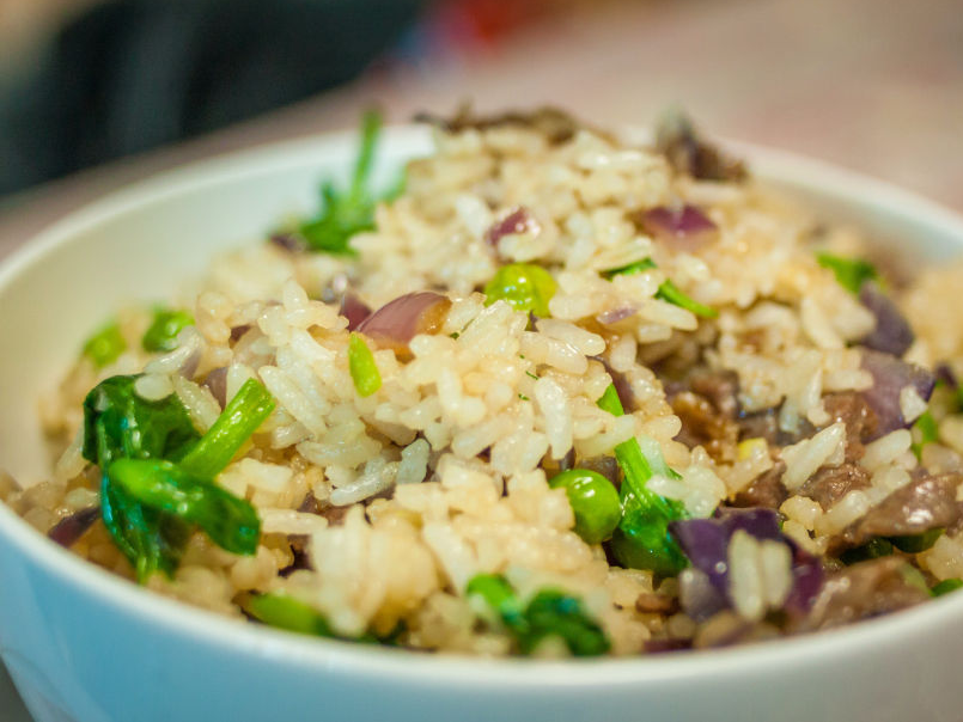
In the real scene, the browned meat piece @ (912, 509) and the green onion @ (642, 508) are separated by 0.028 m, point to point.
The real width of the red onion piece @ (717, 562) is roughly 0.011 m.
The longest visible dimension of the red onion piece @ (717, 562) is 0.015 m.
